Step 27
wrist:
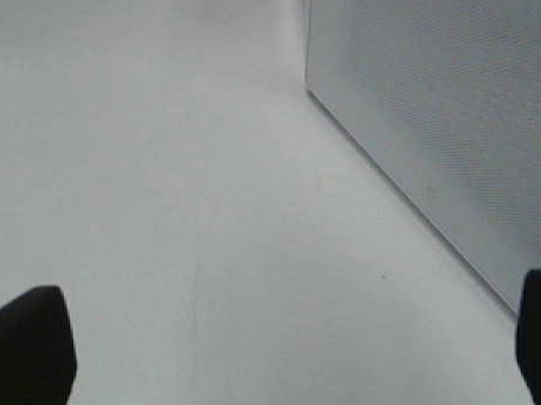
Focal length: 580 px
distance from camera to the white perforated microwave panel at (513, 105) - 32.8 cm
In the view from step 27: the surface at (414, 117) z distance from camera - 41.3 cm
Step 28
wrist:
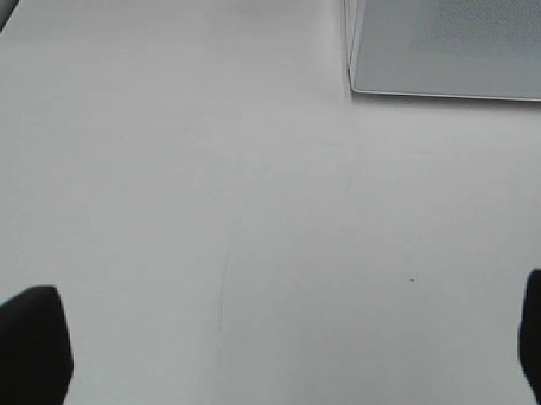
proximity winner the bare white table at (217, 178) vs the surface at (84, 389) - the surface at (84, 389)
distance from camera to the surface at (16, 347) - 10.3 cm
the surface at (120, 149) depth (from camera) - 50.3 cm
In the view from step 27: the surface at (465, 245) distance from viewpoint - 42.3 cm
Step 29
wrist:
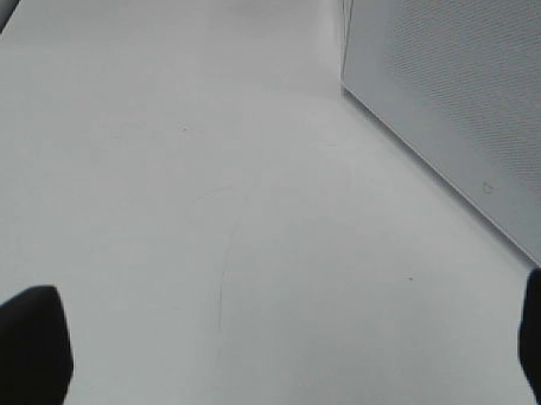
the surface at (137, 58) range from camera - 57.4 cm
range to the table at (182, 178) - 47.5 cm
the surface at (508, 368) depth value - 37.3 cm
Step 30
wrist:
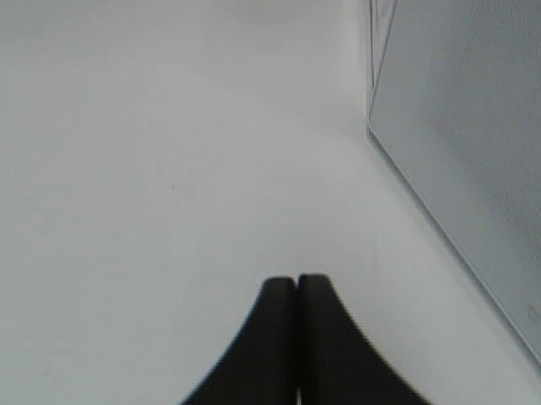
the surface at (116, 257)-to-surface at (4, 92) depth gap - 8.1 cm
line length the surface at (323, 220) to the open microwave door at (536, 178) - 14.8 cm
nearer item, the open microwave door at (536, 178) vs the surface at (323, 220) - the open microwave door at (536, 178)
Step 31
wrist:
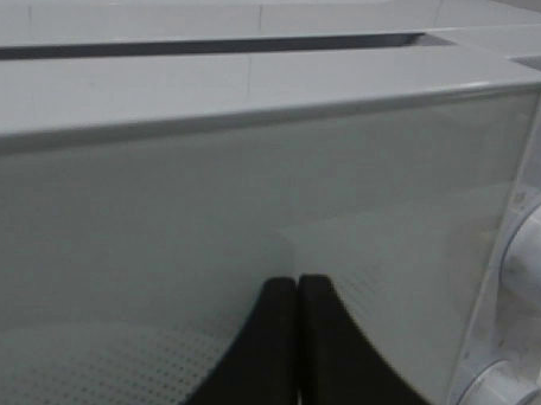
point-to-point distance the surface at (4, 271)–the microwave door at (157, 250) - 2.4 cm
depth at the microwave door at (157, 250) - 10.3 cm
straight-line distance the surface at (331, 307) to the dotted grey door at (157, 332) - 3.4 cm
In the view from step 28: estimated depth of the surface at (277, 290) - 41.8 cm
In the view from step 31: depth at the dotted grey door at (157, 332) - 11.1 cm
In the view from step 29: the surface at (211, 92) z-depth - 54.2 cm
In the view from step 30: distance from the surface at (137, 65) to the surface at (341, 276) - 24.3 cm
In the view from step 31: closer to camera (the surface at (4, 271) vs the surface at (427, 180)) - the surface at (4, 271)
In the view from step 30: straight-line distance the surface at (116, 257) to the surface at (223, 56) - 19.8 cm
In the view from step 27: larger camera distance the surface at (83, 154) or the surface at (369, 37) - the surface at (83, 154)
